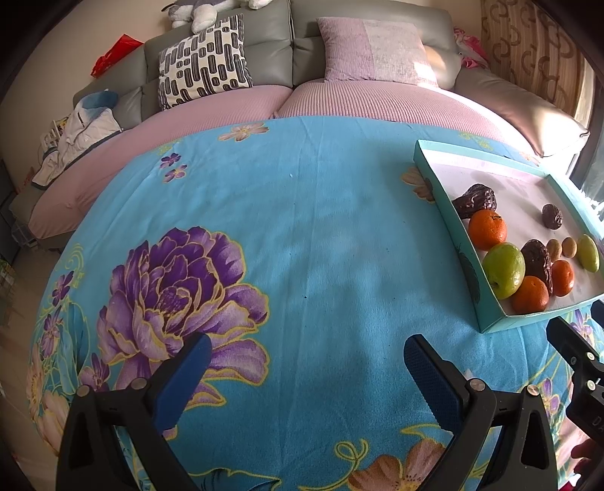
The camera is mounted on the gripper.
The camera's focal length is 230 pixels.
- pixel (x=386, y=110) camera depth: 39 cm
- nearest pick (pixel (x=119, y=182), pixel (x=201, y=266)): pixel (x=201, y=266)
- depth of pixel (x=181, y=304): 16 cm
